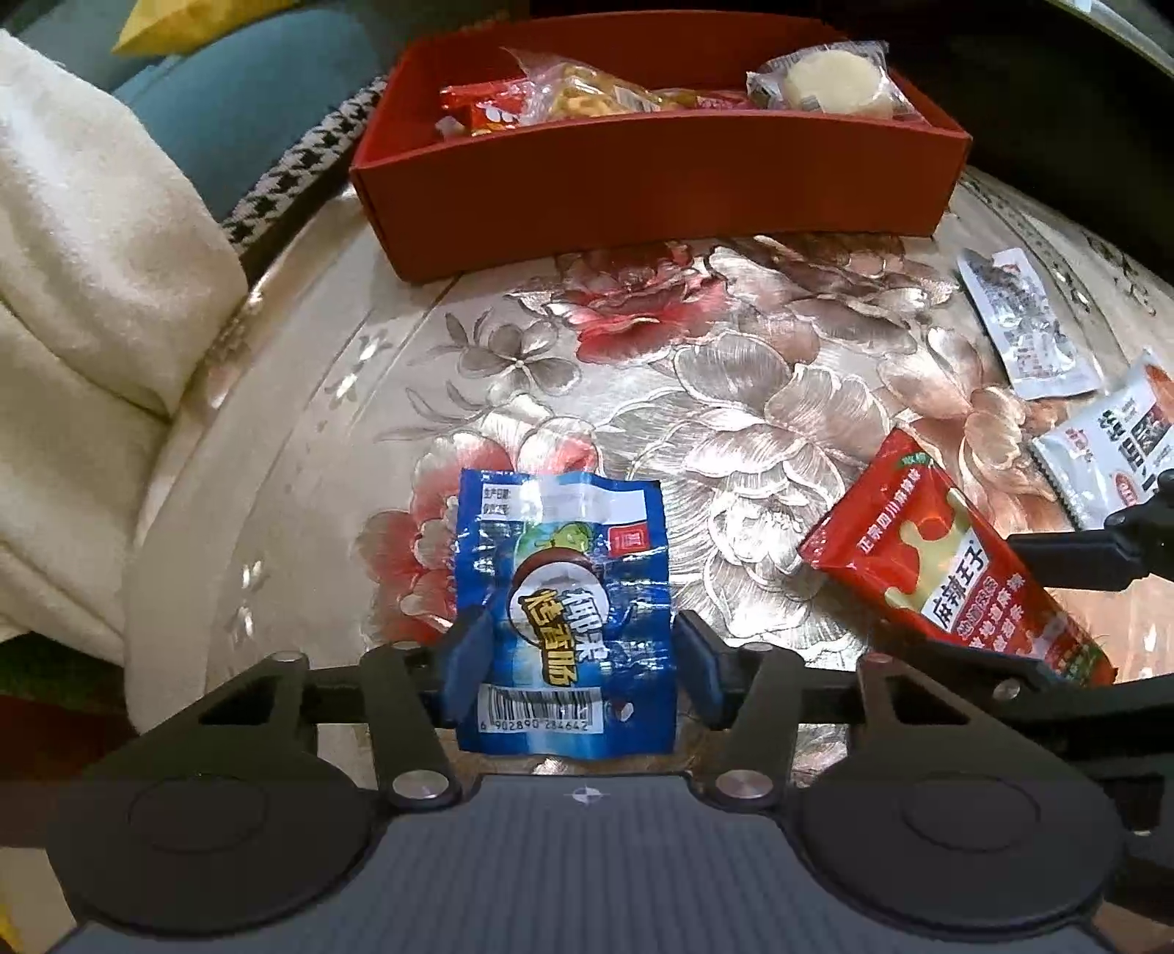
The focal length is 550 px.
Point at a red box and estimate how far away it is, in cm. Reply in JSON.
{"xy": [450, 207], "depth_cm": 20.6}
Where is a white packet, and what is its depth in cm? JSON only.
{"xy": [1045, 362], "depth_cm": 18.5}
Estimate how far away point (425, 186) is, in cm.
19.4
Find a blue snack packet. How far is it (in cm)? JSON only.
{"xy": [564, 558], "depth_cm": 15.1}
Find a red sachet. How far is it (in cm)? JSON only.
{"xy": [902, 538], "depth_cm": 14.4}
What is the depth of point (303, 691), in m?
0.082
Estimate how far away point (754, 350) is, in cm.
20.7
